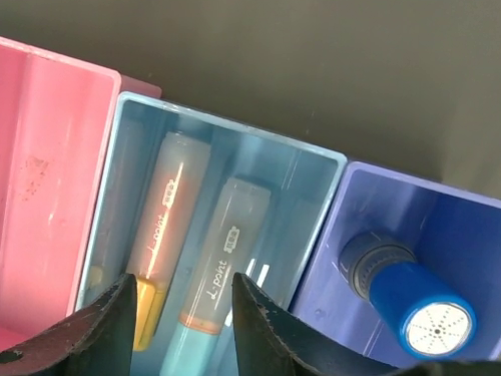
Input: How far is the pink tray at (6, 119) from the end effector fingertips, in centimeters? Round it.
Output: 12 centimeters.
